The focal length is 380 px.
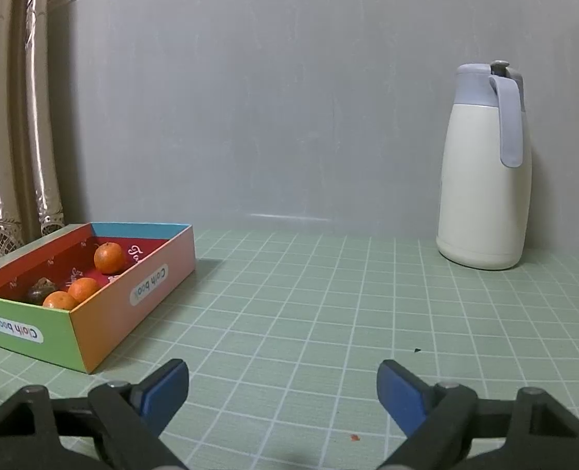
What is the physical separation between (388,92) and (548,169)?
28.4 centimetres

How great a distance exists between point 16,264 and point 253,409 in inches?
12.57

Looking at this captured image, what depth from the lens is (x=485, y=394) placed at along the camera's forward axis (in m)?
0.236

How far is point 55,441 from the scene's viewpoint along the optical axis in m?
0.055

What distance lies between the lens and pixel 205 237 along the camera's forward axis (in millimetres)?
603

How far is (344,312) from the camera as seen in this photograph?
0.365 meters

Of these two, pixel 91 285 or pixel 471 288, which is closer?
pixel 91 285

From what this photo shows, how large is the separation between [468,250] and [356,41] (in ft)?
1.176

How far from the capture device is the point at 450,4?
0.486 m

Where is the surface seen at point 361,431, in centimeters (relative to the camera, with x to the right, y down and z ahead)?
(4.5, 12.1, 21.3)

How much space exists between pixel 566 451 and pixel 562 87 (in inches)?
24.67

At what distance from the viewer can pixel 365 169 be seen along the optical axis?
60.0 cm

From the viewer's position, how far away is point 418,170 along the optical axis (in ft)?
1.888

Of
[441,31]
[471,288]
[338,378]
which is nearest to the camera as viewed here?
[338,378]

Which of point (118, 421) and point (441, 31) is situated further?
point (441, 31)

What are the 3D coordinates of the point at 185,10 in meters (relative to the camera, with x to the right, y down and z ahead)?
(-0.186, -0.418, 0.604)

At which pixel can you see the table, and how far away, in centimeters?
[345, 317], 35.6 centimeters

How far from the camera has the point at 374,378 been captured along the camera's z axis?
0.265 meters
